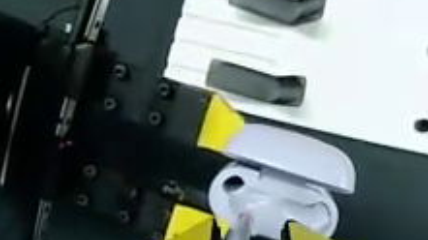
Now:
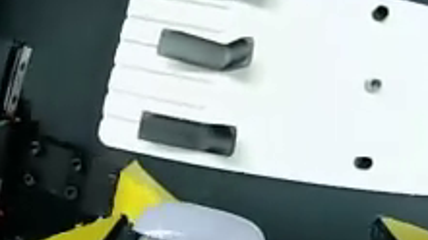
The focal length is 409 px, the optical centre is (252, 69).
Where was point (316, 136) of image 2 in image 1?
[379, 96]
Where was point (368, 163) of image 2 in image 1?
out of view
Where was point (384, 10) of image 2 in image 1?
out of view
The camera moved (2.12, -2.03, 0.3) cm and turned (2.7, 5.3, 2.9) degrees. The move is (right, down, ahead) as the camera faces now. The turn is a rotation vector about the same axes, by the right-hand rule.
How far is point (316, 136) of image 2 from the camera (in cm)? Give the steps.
In image 1: (379, 96)
Lens distortion: too large to triangulate
Depth by eye ≈ 30.3 cm
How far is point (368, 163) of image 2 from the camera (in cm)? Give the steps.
In image 1: out of view, so can't triangulate
Depth by eye ≈ 29.6 cm
